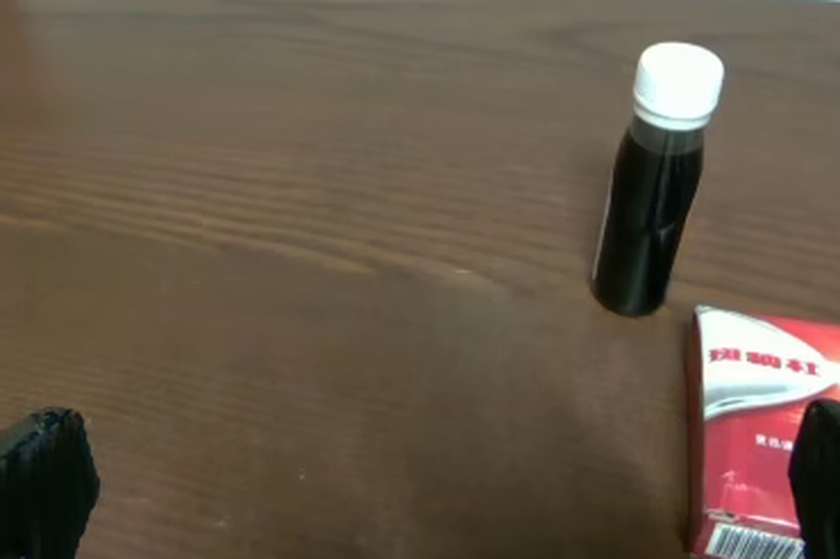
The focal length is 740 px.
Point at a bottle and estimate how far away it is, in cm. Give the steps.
Pixel: (679, 69)
Edges: (613, 169), (695, 188)
Span in pixels = √((695 - 613)² + (188 - 169)²) = 84 px
Physical span ≈ 3.1 cm
Depth = focal length × physical span / span in pixels = 740 × 3.1 / 84 = 27.3 cm
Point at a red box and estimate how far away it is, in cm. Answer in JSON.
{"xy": [770, 362], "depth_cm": 25.7}
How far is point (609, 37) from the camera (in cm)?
51.3
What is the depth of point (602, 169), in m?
0.396
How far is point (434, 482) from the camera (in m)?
0.258
